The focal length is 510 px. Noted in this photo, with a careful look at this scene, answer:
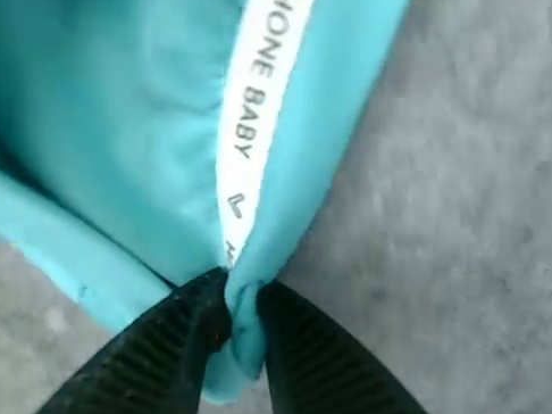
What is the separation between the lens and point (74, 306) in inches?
5.09

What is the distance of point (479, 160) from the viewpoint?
11.1 centimetres

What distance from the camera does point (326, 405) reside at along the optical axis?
89 mm

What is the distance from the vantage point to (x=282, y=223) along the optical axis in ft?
0.376

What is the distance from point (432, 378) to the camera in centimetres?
13.6

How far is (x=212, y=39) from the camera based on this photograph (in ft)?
0.343

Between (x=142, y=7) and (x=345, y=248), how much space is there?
67mm

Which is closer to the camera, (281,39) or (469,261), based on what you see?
(281,39)

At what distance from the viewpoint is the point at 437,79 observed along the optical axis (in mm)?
105

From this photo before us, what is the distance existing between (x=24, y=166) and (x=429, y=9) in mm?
91

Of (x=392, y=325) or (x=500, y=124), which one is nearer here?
(x=500, y=124)

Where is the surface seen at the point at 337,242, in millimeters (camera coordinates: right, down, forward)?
(14, 8, 120)

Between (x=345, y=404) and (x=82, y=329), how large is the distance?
7.6 centimetres

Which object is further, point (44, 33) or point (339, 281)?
point (339, 281)

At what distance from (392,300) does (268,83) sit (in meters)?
0.061

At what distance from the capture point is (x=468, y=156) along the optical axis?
0.364ft

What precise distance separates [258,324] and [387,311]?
0.107ft

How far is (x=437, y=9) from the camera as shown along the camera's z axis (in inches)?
3.92

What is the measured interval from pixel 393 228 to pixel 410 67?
1.40 inches

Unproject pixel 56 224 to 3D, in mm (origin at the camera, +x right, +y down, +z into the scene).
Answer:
(-50, 4, 118)

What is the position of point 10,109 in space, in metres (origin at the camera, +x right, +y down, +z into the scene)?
(-0.056, -0.021, 0.110)
